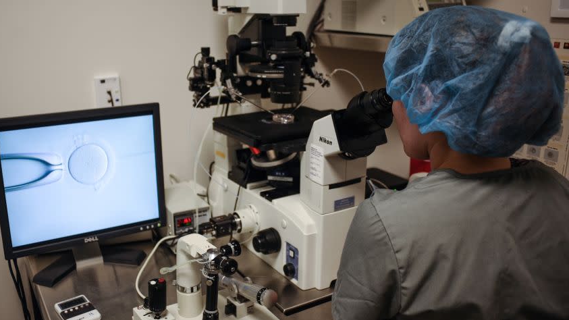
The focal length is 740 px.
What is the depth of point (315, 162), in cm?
160.1
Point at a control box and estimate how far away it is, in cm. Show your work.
Location: (185, 208)
Opposite edges: (182, 233), (187, 182)
Size in pixels = √((187 − 182)² + (233 − 182)²) = 51 px
True size ≈ 12.8 cm
Distance from the camera = focal length × true size ÷ size in pixels = 740 × 12.8 ÷ 51 = 185.7 cm
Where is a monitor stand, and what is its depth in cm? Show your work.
Location: (86, 260)
Opposite edges: (34, 277), (143, 251)
Size in pixels = √((143 − 34)² + (277 − 251)²) = 112 px
True size ≈ 26.8 cm
Distance from the camera = focal length × true size ÷ size in pixels = 740 × 26.8 ÷ 112 = 177.1 cm
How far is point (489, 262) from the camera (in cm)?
125.9
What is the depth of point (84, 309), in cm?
157.0
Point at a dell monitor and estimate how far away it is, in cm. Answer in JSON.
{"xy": [77, 177], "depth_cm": 167.9}
